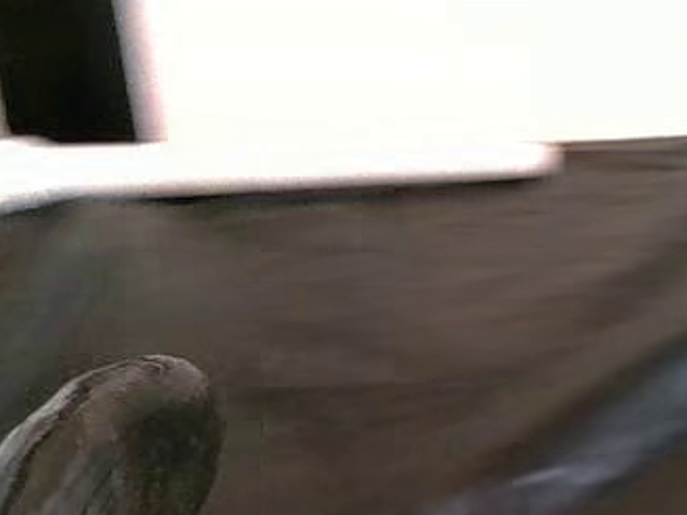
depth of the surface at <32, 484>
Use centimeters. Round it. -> It's about 7 cm away.
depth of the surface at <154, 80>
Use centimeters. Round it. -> It's about 73 cm away.
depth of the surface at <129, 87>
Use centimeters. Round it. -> It's about 73 cm away.
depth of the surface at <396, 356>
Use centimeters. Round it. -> It's about 37 cm away.
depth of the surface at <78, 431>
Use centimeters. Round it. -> It's about 7 cm away.
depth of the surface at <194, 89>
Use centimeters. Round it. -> It's about 73 cm away.
